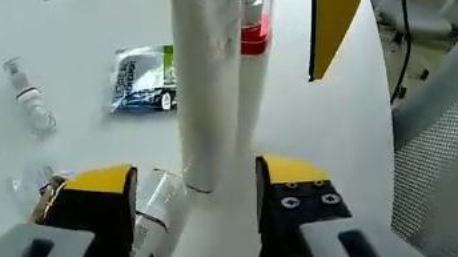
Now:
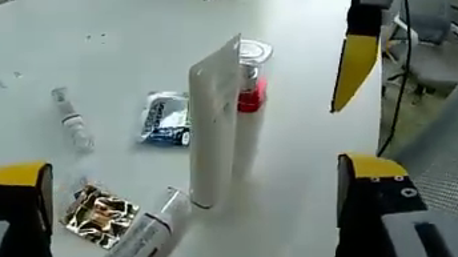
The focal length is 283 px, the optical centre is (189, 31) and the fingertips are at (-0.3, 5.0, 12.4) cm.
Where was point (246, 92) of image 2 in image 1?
[249, 26]
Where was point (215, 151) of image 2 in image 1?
[214, 111]
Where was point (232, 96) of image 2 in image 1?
[234, 30]
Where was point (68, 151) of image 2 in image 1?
[27, 134]
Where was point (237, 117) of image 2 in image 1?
[240, 62]
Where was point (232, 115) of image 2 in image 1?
[234, 58]
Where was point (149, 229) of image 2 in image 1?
[138, 230]
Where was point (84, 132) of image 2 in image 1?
[43, 108]
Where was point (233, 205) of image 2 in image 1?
[238, 184]
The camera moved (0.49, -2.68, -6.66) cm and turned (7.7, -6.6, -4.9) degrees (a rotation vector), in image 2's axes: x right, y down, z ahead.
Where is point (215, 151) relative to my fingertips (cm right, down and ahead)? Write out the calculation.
Match in image 1: (214, 111)
Lens distortion: small
With the camera's turn undone = (214, 111) rotated by (-7.7, 6.6, 4.9) degrees = (240, 159)
Shift in x = 240 - 215 = 25 px
Pixels from centre = 240 - 189 = 51 px
Depth = (focal length × move right - pixels from centre × move ahead) / shift = (283 × 0.49 - 51 × (-6.66)) / 25 = (138.67 - (-339.66)) / 25 = 478.33 / 25 = 19.1 cm
Right of the camera ≈ 1.8 cm
Down from the camera ≈ 8.7 cm
Offset = (right, down, depth) - fingertips = (1.8, 8.7, 19.1) - (-0.3, 5.0, 12.4) = (2.1, 3.7, 6.7) cm
Between the fingers? no
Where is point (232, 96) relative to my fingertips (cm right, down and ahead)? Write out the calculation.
Match in image 1: (234, 30)
Lens distortion: small
With the camera's turn undone = (234, 30) rotated by (-7.7, 6.6, 4.9) degrees = (267, 74)
Shift in x = 267 - 232 = 35 px
Pixels from centre = 267 - 189 = 78 px
Depth = (focal length × move right - pixels from centre × move ahead) / shift = (283 × 0.49 - 78 × (-6.66)) / 35 = (138.67 - (-519.48)) / 35 = 658.15 / 35 = 18.8 cm
Right of the camera = (x - centre x) × depth / focal length = (232 - 189) × 18.8 / 283 = 2.9 cm
Down from the camera = (y - centre y) × depth / focal length = (96 - 31) × 18.8 / 283 = 4.3 cm
Offset = (right, down, depth) - fingertips = (2.9, 4.3, 18.8) - (-0.3, 5.0, 12.4) = (3.2, -0.7, 6.4) cm
Between the fingers? no
